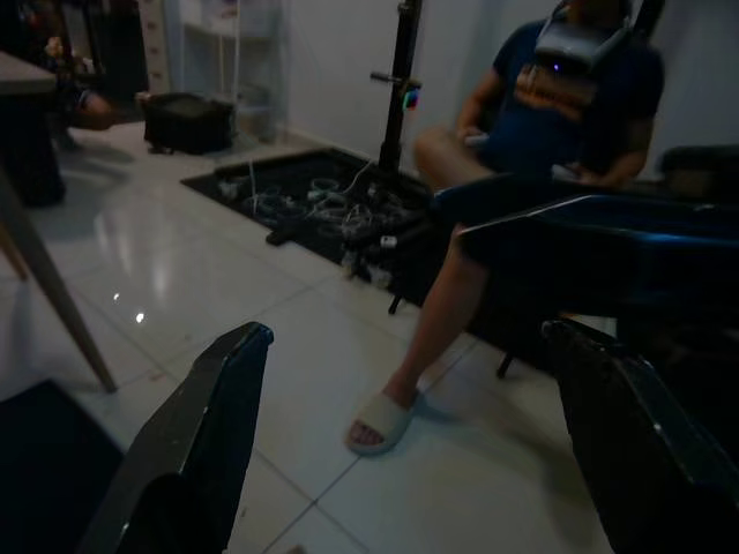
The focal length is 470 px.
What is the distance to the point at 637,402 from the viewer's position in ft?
0.241

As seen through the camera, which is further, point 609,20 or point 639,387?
point 609,20

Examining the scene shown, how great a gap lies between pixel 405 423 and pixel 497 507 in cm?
25.4

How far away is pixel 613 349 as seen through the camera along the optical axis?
87 millimetres

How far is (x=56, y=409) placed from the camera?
101.0 cm

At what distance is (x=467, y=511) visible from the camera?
0.937 m

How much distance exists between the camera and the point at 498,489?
985mm

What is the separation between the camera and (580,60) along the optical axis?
43.24 inches

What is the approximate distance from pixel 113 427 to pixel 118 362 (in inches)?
7.79

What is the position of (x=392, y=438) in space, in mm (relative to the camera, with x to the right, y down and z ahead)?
(31, 364, 1036)

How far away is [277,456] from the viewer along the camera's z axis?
0.993 meters

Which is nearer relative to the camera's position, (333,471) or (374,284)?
(333,471)

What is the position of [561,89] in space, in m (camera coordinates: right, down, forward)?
(0.447, -0.446, 1.148)

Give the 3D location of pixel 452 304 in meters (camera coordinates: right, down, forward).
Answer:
(0.153, 0.065, 0.976)

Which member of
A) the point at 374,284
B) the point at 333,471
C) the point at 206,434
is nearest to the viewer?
the point at 206,434

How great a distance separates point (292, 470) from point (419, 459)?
0.273 metres

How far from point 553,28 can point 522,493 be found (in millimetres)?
1068

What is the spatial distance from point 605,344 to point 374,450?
998mm

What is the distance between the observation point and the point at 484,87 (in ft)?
4.492

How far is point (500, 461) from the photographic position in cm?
104.6

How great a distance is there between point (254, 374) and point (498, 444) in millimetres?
1109

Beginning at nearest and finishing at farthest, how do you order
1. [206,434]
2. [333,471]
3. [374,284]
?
[206,434] → [333,471] → [374,284]
